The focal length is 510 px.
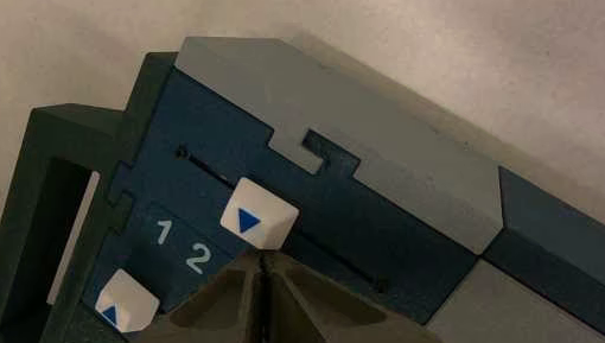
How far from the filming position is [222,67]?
0.15m

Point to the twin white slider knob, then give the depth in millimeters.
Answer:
(126, 302), 165 millimeters

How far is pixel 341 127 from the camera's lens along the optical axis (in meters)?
0.14

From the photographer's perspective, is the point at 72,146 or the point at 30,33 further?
the point at 30,33

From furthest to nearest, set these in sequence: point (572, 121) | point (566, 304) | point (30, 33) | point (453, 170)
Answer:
point (30, 33) → point (572, 121) → point (453, 170) → point (566, 304)

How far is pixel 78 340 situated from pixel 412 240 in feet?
0.45

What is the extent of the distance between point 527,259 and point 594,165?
0.302 feet

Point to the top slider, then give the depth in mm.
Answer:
(259,216), 141 mm

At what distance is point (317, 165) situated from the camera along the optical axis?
14.3 centimetres

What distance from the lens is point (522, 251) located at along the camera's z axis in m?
0.13

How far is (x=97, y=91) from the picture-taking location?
27.1cm

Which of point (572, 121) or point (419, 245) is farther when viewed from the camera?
point (572, 121)

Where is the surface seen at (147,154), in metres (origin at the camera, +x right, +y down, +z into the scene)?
(-0.051, -0.005, 0.161)

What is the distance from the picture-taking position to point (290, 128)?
144 mm

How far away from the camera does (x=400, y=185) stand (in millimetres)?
137

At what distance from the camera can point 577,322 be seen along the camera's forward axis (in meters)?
0.13

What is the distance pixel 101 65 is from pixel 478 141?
7.63 inches

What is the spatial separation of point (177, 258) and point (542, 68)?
0.15 metres

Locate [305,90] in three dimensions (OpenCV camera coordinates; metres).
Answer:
(0.000, -0.025, 0.157)
